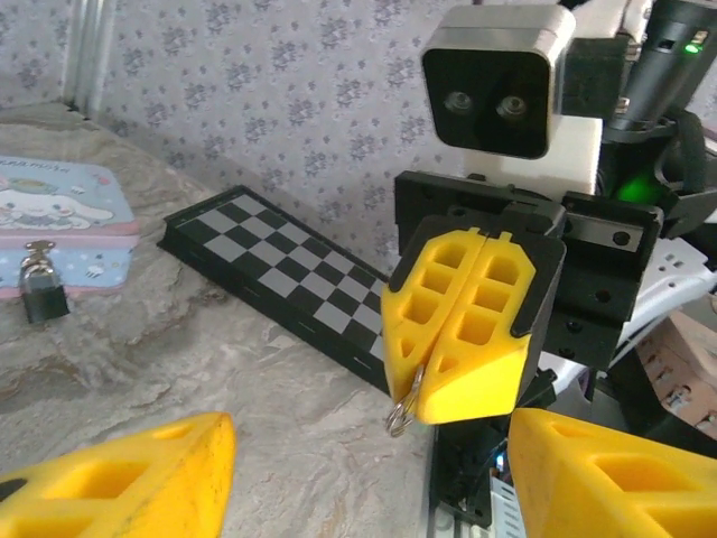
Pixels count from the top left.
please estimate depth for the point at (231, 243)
approximately 56cm
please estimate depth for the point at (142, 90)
approximately 75cm
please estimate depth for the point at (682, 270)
approximately 42cm
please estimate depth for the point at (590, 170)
approximately 17cm
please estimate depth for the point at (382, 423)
approximately 50cm
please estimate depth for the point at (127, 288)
approximately 48cm
